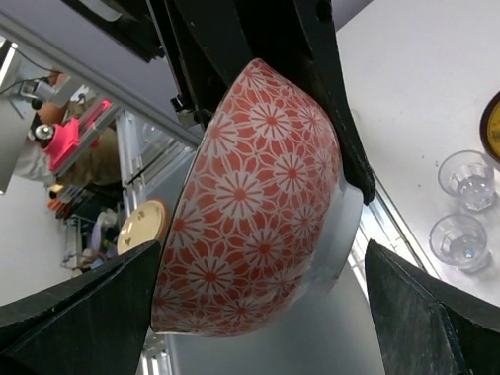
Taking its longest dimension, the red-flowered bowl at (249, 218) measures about 9 centimetres.
